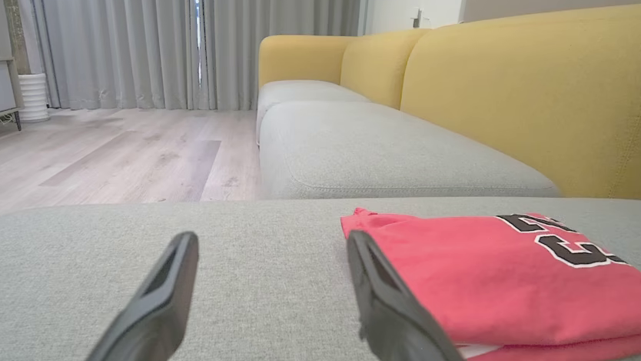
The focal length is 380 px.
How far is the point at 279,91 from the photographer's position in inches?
80.17

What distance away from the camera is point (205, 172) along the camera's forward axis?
69.45 inches

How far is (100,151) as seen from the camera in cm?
201.4

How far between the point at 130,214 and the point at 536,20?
105.6 centimetres

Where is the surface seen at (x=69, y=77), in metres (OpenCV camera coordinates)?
(-2.352, -0.985, 3.310)

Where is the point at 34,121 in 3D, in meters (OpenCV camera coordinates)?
(-2.251, -0.484, 2.717)

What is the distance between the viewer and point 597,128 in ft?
2.53

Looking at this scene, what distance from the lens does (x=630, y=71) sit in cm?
72.3

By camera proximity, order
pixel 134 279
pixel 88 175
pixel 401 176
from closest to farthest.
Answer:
pixel 134 279, pixel 401 176, pixel 88 175

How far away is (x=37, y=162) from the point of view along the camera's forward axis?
5.761 ft

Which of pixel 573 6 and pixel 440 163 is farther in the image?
pixel 573 6

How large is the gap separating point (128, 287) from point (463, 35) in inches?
52.08

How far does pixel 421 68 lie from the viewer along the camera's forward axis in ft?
5.12

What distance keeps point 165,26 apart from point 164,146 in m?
1.74

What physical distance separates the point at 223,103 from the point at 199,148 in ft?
5.12

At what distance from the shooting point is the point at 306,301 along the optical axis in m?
0.28

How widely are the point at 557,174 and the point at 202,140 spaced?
79.09 inches

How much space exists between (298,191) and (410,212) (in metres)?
0.28

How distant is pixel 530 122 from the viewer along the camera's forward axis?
0.94 metres

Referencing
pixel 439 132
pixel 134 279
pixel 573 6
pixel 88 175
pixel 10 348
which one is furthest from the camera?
pixel 88 175

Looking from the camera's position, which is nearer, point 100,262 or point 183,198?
point 100,262

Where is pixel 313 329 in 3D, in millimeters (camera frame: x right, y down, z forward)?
(-5, 102, 251)

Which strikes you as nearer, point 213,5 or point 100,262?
point 100,262
